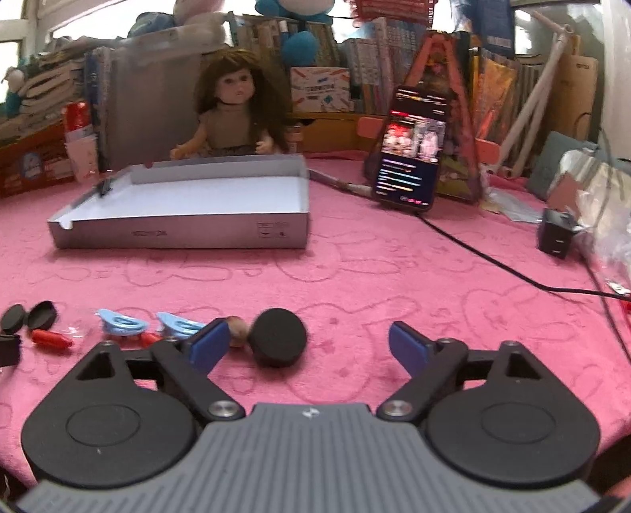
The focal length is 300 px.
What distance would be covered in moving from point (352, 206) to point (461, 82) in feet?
0.784

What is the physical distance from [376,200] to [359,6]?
485 mm

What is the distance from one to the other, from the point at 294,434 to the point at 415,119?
38.6 cm

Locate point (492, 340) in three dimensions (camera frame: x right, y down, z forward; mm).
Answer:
(123, 59, 175)

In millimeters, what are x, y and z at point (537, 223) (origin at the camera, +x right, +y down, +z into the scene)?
(338, -48, 358)

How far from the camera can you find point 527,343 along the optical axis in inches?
6.65

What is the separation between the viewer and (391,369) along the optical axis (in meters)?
0.161

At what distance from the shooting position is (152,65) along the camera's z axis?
1.535 feet

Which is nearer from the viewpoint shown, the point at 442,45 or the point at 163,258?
the point at 163,258

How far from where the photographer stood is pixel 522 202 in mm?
430

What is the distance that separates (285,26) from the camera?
504mm

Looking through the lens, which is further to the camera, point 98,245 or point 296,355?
point 98,245

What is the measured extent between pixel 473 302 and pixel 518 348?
0.489 ft

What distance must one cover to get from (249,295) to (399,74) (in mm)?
588

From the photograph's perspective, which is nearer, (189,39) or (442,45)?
(442,45)

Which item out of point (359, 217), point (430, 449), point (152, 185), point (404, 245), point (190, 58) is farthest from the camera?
point (190, 58)

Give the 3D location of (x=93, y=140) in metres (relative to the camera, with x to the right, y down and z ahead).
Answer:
(-0.470, -0.245, 0.466)

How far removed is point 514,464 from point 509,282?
9.72 inches

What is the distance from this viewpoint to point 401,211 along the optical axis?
0.359 metres

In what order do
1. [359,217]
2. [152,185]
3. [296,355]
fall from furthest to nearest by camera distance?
1. [152,185]
2. [359,217]
3. [296,355]

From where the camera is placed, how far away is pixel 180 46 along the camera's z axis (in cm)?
46.0

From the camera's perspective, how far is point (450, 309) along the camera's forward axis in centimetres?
20.5

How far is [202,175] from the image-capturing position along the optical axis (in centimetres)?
44.5
